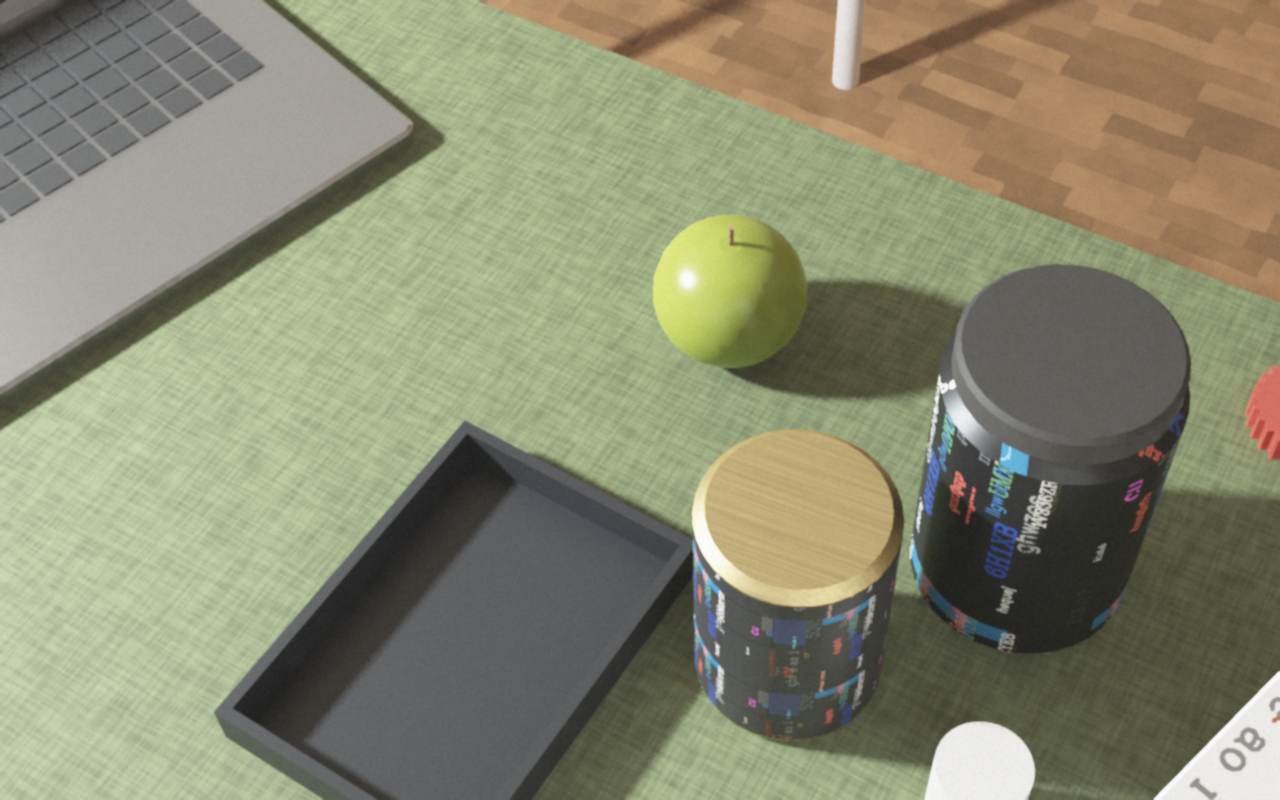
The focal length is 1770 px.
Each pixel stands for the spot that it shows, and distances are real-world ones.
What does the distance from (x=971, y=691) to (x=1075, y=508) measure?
0.113m

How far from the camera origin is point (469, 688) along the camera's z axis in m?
0.698

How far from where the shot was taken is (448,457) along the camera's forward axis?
74.5 cm

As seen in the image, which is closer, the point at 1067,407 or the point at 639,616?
the point at 1067,407

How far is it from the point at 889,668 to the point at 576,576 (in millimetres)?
132

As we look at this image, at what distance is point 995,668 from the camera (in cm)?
69.9

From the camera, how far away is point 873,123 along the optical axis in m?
1.837

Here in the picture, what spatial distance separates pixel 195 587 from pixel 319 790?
0.115 meters

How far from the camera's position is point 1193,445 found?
2.496 ft

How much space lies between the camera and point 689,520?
0.746m

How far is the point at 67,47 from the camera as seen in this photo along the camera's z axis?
91.9cm

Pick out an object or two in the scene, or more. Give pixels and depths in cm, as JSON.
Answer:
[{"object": "tray", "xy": [461, 634], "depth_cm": 71.3}]

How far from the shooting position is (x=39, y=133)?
88.1 centimetres

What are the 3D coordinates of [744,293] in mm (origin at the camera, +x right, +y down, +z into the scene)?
(44, -45, 747)

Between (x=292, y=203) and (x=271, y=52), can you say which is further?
(x=271, y=52)

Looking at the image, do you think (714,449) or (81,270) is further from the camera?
(81,270)

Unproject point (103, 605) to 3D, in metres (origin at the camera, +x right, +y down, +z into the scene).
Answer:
(-0.222, 0.085, 0.730)

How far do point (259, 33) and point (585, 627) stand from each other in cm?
39.4
